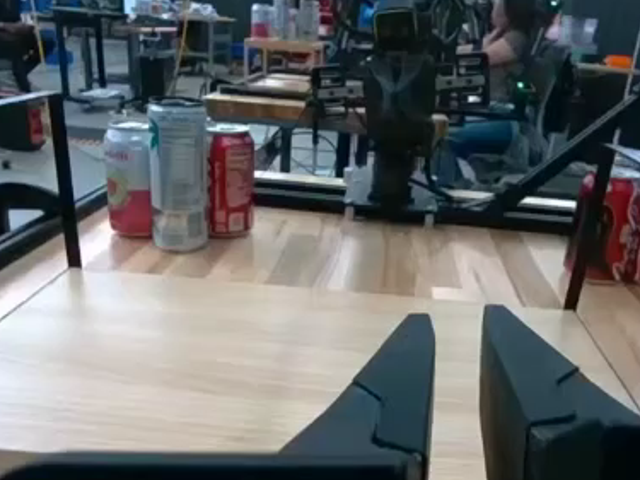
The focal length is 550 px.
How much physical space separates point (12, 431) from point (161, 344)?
0.10 meters

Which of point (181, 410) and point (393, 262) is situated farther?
point (393, 262)

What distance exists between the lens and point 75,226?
0.49 meters

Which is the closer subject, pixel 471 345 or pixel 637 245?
pixel 471 345

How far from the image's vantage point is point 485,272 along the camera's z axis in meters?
0.61

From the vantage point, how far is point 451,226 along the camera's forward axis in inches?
29.68

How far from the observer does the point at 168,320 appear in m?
0.40

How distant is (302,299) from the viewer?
437 mm

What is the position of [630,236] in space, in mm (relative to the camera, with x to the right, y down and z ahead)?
(341, -4, 570)

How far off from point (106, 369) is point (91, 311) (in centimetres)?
7.6

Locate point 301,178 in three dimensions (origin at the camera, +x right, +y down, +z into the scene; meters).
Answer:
(-0.027, -0.096, 0.873)

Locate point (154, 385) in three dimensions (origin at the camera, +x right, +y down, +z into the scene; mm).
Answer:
(-95, 84, 333)

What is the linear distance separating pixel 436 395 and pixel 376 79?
1.219 feet

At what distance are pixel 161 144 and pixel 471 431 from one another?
43.9 cm

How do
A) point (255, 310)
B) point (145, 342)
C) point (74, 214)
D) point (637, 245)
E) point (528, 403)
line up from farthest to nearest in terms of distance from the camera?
point (637, 245) > point (74, 214) > point (255, 310) > point (145, 342) > point (528, 403)

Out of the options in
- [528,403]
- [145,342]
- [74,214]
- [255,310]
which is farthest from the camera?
[74,214]

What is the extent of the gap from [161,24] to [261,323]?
15.166ft

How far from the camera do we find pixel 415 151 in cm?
73.1

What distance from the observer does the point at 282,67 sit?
2354 millimetres

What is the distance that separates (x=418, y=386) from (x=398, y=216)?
69.7 cm

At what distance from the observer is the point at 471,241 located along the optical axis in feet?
2.30

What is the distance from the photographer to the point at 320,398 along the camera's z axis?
32.4cm

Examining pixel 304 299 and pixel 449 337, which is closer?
pixel 449 337
